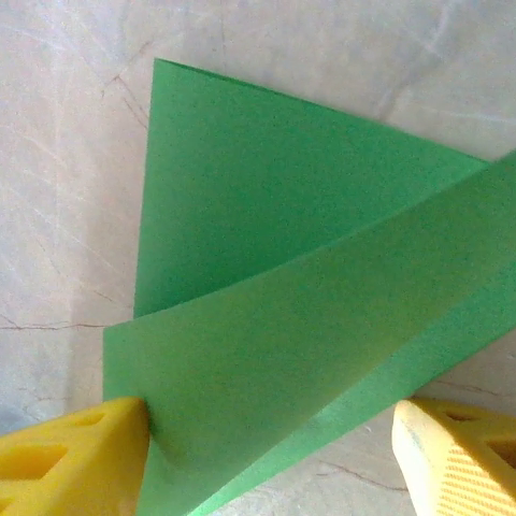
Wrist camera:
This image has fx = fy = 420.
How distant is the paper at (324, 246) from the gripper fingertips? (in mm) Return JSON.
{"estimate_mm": 42}
